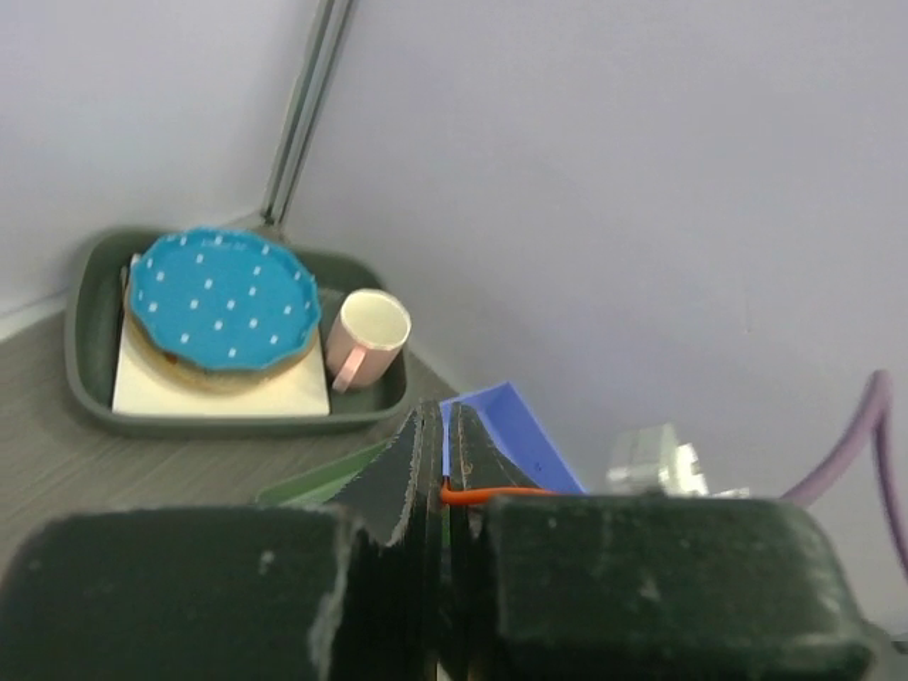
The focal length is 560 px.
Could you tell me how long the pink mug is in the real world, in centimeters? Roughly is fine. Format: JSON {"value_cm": 13}
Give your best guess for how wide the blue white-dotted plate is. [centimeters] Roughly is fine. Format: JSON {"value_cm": 19}
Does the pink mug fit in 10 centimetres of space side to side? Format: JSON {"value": true}
